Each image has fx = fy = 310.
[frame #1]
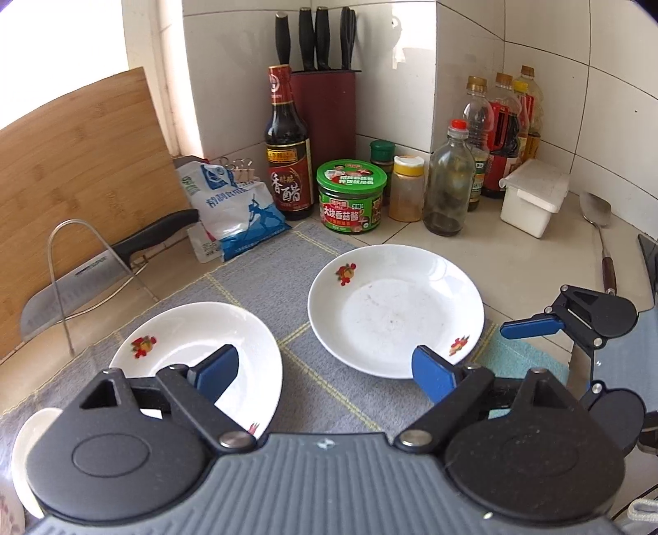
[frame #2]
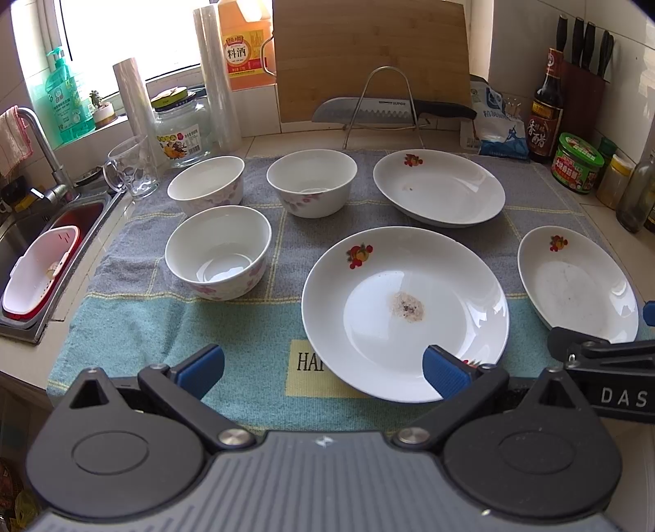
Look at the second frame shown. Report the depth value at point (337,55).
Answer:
Approximately 42.3cm.
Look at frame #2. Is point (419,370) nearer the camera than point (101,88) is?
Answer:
Yep.
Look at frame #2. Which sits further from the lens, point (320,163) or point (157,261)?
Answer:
Point (320,163).
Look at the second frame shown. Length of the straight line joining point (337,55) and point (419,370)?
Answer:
Approximately 49.5cm.
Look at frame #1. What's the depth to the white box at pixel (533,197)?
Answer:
Approximately 40.0cm.
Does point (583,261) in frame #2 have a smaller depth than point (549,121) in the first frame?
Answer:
Yep.
